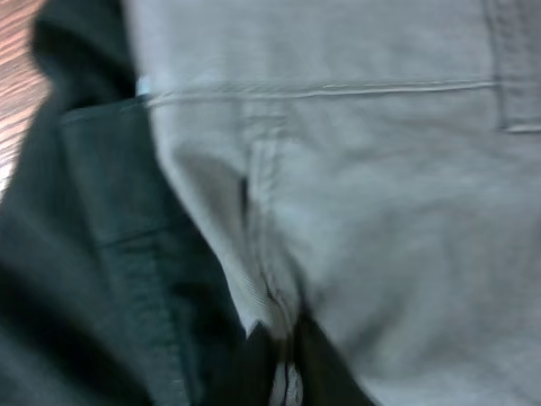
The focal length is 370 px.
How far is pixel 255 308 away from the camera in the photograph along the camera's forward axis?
9.8 cm

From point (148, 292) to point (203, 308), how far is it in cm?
1.6

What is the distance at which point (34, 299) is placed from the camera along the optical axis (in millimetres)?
119

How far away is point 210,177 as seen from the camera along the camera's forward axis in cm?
10.3

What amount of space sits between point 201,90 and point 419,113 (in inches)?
2.48

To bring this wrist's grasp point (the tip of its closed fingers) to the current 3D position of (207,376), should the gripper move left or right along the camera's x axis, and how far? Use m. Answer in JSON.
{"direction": "left", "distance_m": 0.021}

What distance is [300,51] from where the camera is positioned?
104 millimetres

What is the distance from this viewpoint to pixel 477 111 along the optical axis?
0.102 meters

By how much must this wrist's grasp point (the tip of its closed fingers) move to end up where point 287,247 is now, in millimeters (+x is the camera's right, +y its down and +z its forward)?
(1, -22, 9)

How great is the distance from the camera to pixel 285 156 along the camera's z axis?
0.105 metres

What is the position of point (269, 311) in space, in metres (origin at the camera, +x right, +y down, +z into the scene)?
(0.000, 0.029, 0.097)

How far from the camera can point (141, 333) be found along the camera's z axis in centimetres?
10.3

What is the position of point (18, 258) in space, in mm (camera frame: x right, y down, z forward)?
(-79, 18, 118)

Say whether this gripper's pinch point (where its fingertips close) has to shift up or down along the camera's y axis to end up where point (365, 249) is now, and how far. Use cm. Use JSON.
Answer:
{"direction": "up", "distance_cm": 2.1}

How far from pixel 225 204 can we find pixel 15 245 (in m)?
0.070

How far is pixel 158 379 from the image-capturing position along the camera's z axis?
0.339 feet

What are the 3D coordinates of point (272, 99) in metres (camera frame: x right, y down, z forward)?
(0.001, -0.029, 0.105)

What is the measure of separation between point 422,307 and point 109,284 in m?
0.092

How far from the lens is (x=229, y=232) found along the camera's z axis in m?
0.102

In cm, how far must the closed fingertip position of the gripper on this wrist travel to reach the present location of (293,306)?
1.0
